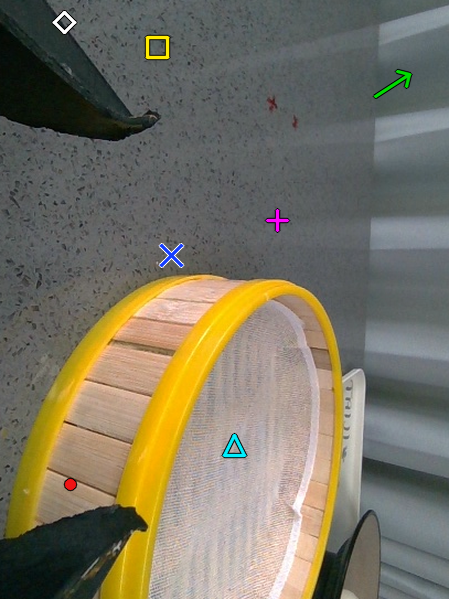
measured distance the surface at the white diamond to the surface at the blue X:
12.3 cm
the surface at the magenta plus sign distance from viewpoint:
37.3 cm
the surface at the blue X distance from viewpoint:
25.1 cm
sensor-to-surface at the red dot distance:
16.3 cm
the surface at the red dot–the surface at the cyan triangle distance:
12.7 cm
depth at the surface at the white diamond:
17.8 cm
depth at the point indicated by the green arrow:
63.5 cm
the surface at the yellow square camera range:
22.8 cm
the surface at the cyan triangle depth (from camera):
27.1 cm
